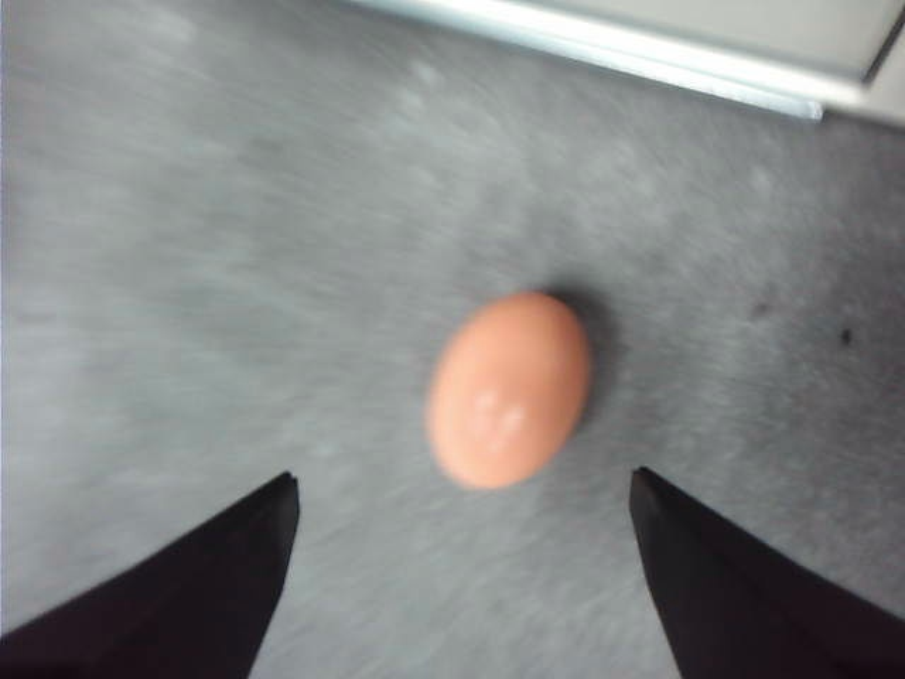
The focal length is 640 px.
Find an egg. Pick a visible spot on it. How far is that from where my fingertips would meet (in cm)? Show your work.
Where the fingertips would meet: at (468, 490), depth ≈ 12.3 cm
Egg: at (506, 395), depth ≈ 17.3 cm
Forward = object depth − fingertip depth = 17.3 − 12.3 = 5.0 cm
Right of the fingertips ≈ 1.1 cm
Down from the fingertips ≈ -1.4 cm
Total distance = √(forward² + right² + down²) = √(5.0² + 1.1² + (-1.4)²) = 5.3 cm
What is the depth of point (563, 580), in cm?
19.5
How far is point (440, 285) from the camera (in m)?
0.224
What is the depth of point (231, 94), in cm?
26.5
